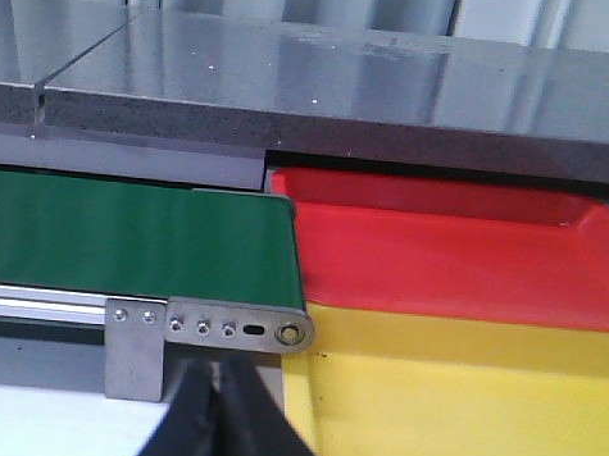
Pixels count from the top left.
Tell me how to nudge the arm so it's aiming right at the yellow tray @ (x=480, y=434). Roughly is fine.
Right 0.15 metres, then down 0.16 metres
